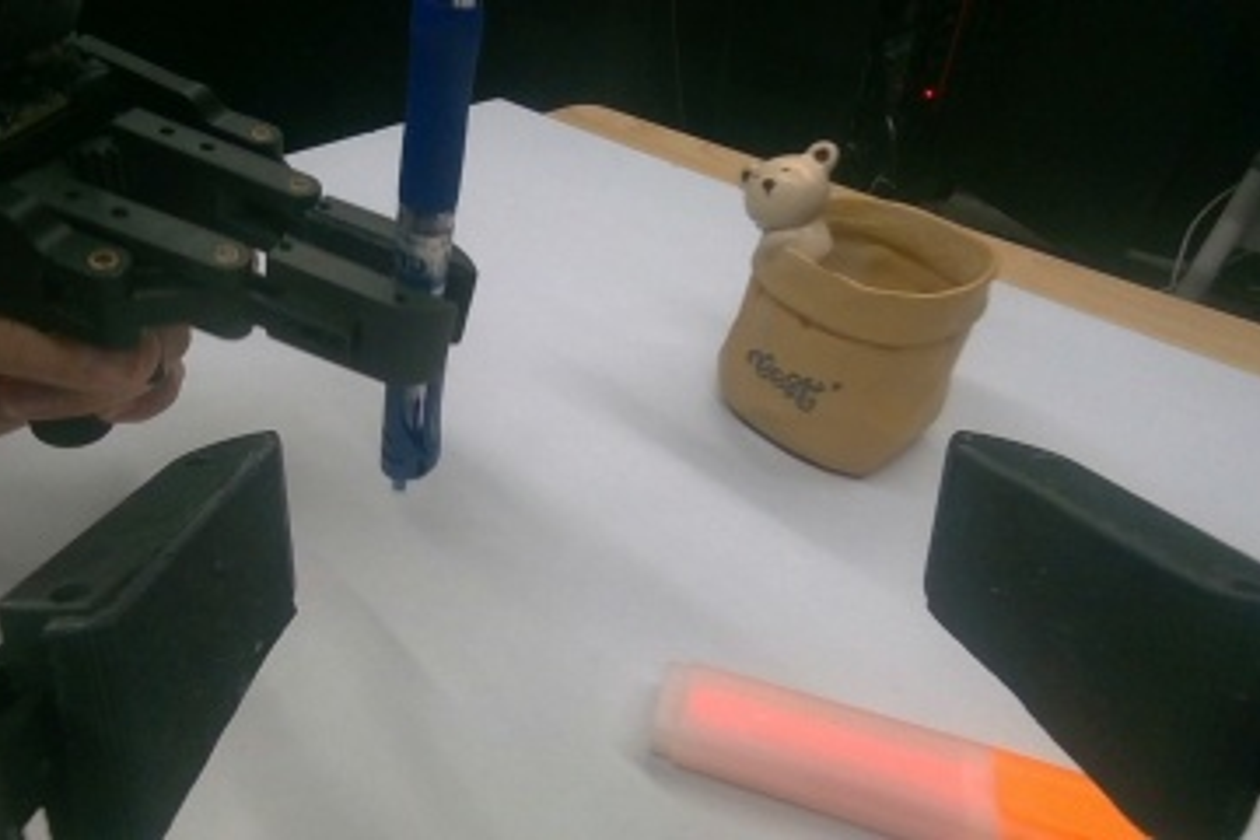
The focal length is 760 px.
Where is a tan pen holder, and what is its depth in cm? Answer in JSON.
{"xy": [841, 351], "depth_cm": 25.1}
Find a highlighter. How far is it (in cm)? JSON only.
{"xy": [908, 778], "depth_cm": 17.8}
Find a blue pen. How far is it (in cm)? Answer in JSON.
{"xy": [432, 103], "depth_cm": 13.5}
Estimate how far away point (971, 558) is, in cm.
8.8
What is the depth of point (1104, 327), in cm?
35.8
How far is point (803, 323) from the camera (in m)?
0.257
